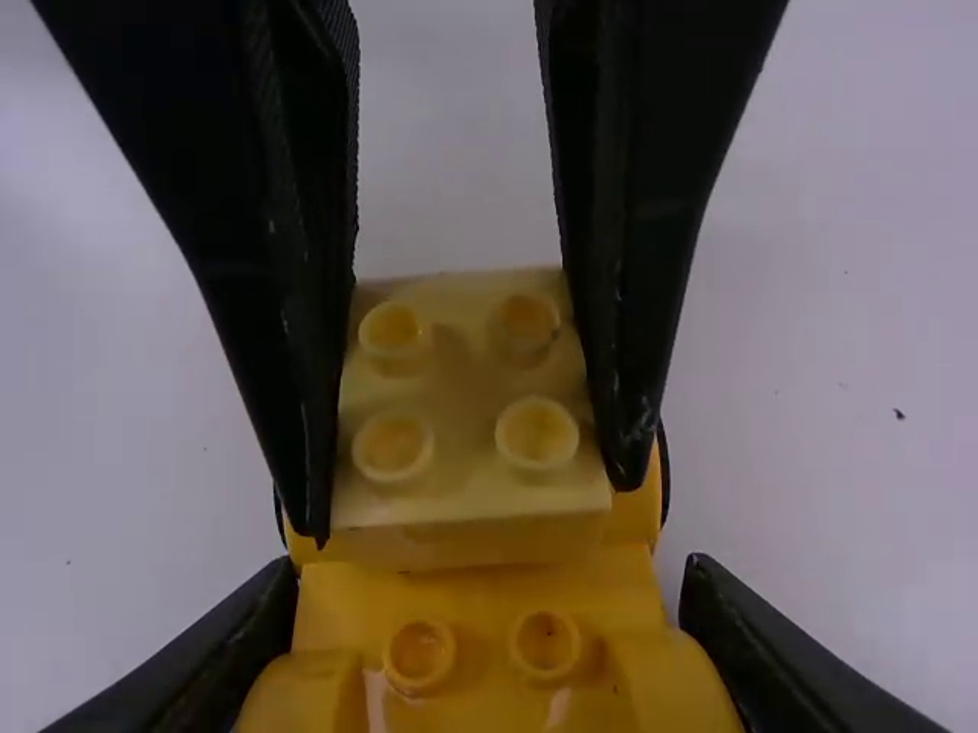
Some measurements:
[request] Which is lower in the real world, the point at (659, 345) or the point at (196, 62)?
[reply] point at (659, 345)
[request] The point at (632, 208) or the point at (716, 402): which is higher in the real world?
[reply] point at (632, 208)
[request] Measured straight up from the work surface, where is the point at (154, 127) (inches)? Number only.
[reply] 3.2
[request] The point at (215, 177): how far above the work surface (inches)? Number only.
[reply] 3.1
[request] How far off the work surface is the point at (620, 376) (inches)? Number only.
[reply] 2.1
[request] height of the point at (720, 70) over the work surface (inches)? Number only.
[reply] 3.2
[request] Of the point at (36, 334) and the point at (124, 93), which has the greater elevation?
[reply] point at (124, 93)
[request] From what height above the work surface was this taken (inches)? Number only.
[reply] 4.3
